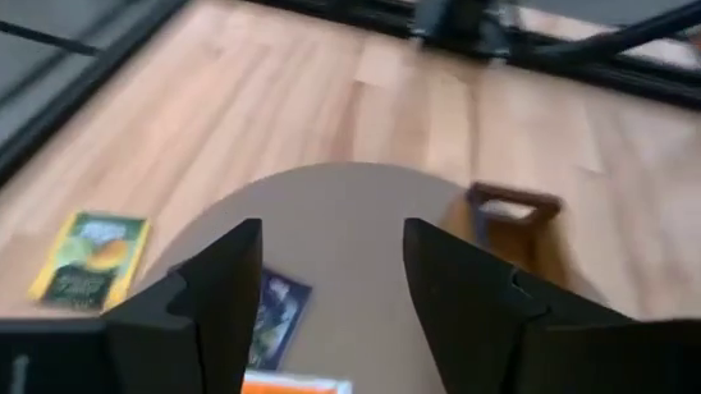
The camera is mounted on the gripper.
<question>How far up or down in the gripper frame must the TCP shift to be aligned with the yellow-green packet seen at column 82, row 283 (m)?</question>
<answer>down 0.121 m</answer>
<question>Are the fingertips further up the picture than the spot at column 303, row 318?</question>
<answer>yes</answer>
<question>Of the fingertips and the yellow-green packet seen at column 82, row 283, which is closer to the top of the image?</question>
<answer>the fingertips</answer>
